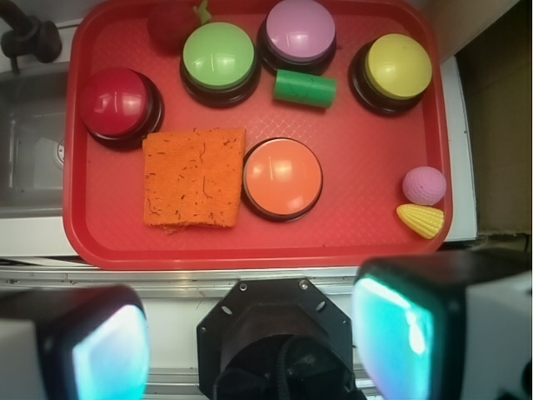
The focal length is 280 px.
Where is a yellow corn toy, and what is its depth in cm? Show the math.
Pixel: (420, 221)
Opposite edges: (396, 213), (442, 226)
Size in the image = sqrt((442 - 396)^2 + (226 - 213)^2) = 48 px
Actual size ≈ 4.5 cm
Depth = focal length * actual size / size in the image = 280 * 4.5 / 48 = 26.2 cm
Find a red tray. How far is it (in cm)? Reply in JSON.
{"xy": [351, 233], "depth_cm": 29.3}
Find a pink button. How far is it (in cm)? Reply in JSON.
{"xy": [301, 28], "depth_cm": 26.4}
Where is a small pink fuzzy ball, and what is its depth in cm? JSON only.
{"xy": [425, 186], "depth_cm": 26.5}
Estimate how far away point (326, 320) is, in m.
0.270
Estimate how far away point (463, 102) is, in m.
0.304
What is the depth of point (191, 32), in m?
0.279
